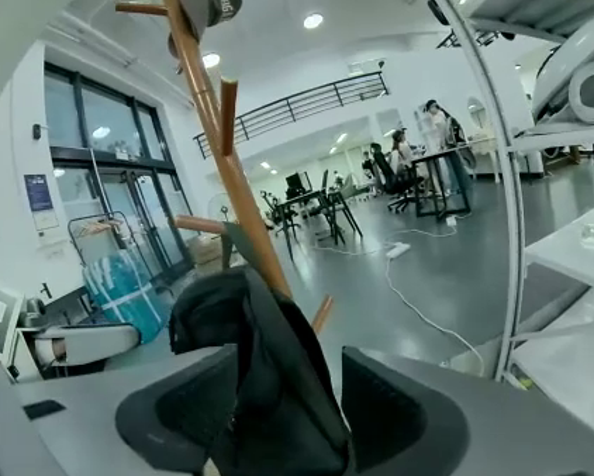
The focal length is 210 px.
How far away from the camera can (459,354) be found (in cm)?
67.9

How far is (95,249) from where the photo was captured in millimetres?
2185

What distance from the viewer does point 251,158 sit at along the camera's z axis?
5.759 meters

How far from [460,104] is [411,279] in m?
3.924

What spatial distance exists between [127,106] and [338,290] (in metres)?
5.621

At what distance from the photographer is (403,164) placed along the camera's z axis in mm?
2912

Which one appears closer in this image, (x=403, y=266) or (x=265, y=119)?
(x=403, y=266)

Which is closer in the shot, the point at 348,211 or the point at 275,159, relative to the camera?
the point at 348,211

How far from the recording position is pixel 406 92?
14.098 ft

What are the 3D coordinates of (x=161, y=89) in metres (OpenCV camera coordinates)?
(-3.321, -3.717, 4.071)

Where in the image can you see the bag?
(262,423)

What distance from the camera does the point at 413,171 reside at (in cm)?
237.6

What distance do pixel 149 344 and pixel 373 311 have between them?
199.3cm

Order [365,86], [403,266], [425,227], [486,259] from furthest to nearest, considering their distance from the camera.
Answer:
1. [365,86]
2. [425,227]
3. [403,266]
4. [486,259]

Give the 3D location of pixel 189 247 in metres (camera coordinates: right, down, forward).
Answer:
(-2.334, 0.192, 4.271)

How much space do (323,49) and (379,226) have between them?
5488 mm

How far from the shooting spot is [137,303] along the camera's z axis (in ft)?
5.469

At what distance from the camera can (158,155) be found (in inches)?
168.83

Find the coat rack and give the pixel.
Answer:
(214, 151)
